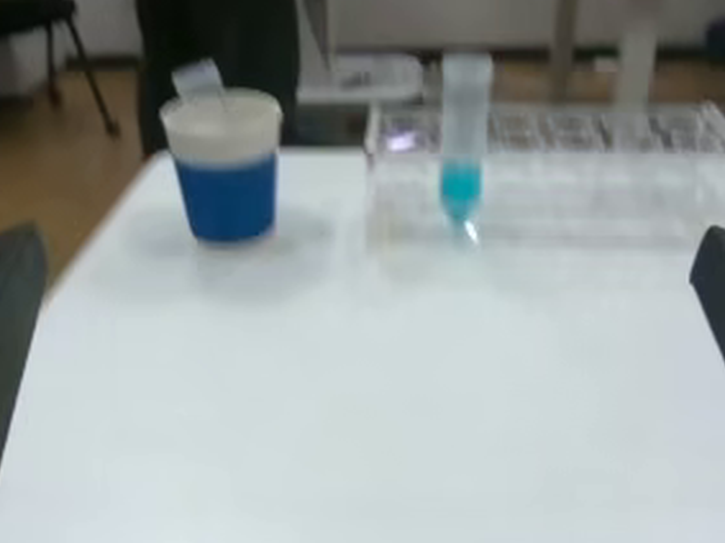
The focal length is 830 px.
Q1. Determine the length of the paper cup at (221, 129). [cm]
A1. Approximately 10.0 cm.

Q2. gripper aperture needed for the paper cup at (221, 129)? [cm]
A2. Somewhere near 6.5 cm.

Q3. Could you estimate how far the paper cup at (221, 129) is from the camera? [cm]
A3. Its depth is about 56.5 cm.

